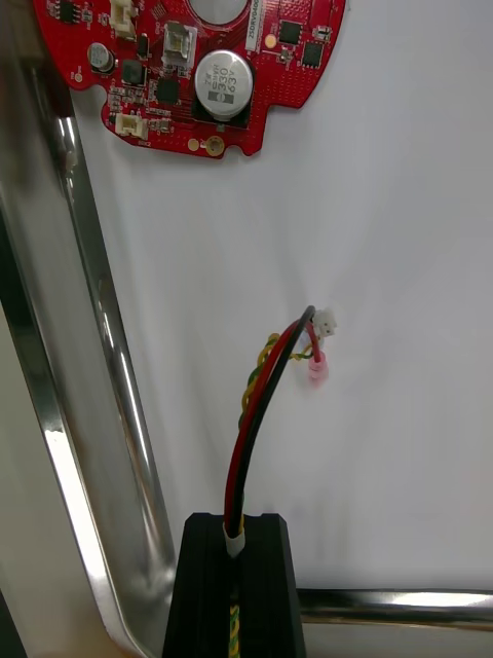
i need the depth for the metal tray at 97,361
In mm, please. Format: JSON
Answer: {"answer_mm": 154}
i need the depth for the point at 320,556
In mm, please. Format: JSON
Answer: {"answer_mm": 180}
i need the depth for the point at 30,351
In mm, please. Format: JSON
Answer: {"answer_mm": 134}
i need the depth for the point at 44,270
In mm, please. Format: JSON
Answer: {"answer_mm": 133}
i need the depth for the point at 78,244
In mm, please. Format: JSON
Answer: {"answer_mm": 144}
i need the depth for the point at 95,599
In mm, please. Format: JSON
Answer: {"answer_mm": 168}
